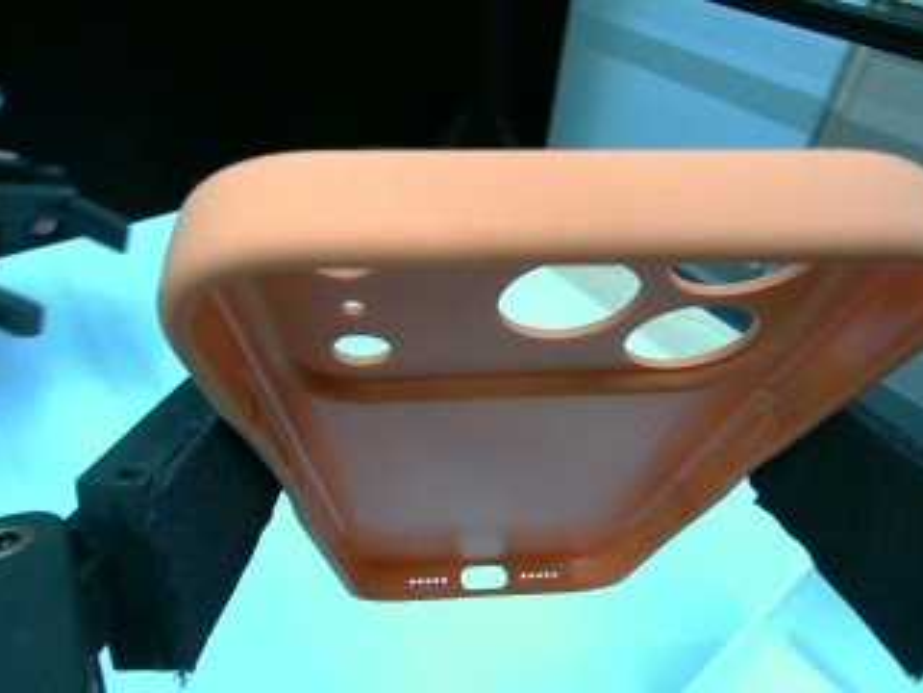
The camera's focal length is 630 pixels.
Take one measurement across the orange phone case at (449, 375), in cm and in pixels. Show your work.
Real size ≈ 7.0 cm
Opposite edges: (194, 375), (884, 375)
Size in the image = 884 − 194 = 690 px
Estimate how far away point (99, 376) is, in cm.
44.1
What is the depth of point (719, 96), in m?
1.398
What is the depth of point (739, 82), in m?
1.349
